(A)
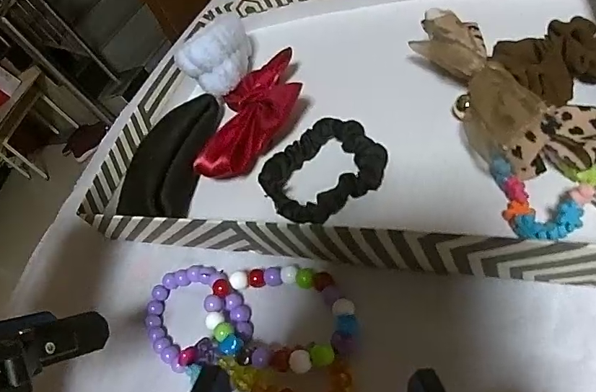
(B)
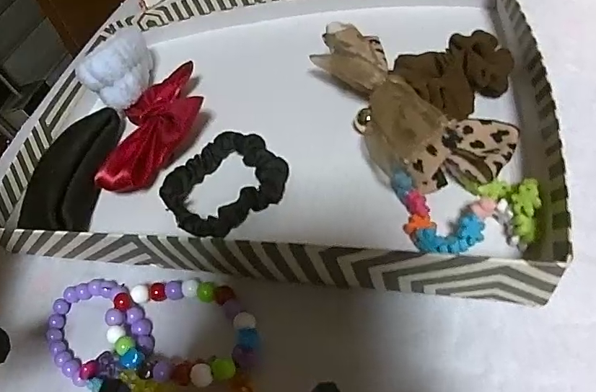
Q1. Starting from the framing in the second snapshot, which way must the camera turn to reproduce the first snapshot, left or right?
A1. left

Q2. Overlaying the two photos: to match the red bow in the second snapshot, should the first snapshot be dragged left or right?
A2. left

